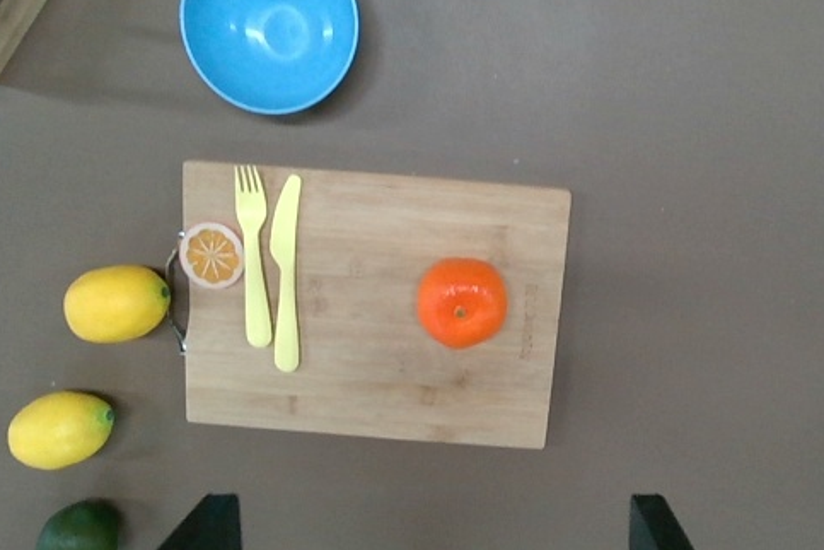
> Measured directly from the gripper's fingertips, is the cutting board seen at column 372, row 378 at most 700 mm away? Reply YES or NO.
YES
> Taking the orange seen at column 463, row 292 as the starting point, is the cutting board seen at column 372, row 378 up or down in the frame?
down
